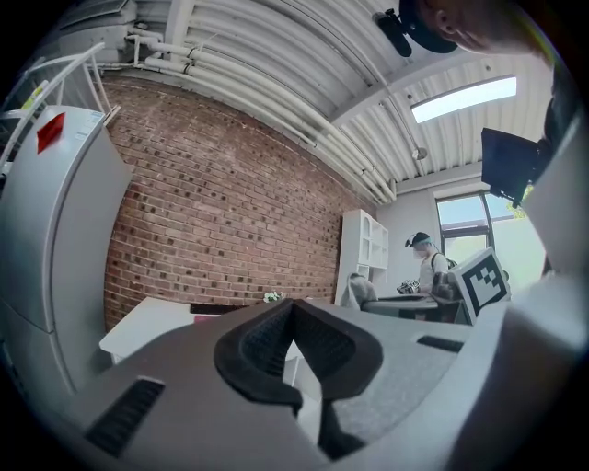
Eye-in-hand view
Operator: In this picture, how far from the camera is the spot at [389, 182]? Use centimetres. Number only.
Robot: 237
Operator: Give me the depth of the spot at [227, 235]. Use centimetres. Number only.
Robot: 99
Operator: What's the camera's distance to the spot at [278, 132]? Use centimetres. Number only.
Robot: 137
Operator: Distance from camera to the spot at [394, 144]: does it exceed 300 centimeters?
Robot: nope
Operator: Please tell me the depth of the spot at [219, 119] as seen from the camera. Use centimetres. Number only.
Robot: 98
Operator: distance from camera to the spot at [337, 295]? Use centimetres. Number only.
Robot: 153
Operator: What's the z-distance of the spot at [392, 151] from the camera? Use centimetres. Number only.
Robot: 171
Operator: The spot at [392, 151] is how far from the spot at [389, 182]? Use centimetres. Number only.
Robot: 81
